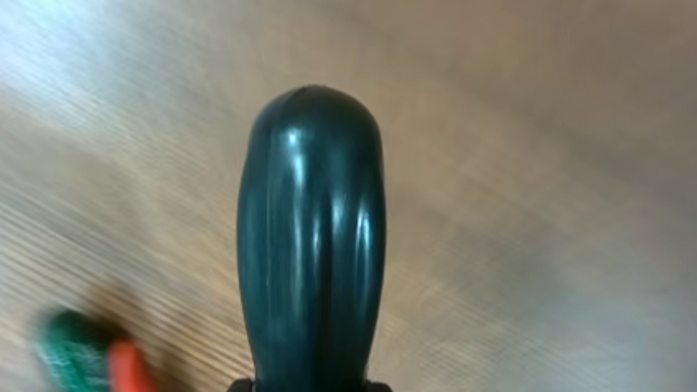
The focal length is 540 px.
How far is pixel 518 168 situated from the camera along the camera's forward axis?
0.160 metres

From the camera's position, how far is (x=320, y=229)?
7.3 cm

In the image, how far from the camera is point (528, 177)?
160 mm

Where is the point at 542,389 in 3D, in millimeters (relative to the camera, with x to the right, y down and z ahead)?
(60, 60, 167)

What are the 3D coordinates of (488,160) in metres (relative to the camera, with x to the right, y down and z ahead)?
(0.041, -0.010, 0.160)

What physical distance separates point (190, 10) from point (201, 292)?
85mm

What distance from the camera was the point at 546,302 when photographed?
164 mm

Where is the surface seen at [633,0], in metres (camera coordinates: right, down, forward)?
(0.079, -0.054, 0.155)

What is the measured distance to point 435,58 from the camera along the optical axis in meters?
0.157

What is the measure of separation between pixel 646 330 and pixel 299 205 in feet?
0.456

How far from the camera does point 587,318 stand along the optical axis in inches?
6.49

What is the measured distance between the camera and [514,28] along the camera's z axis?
0.156m

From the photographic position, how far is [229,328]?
0.541ft

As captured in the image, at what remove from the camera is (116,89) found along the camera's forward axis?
0.516 feet

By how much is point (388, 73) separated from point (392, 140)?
2.0 centimetres

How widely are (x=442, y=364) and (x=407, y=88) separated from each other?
0.085 metres

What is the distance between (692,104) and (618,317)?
6.5 cm

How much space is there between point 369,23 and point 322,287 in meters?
0.103
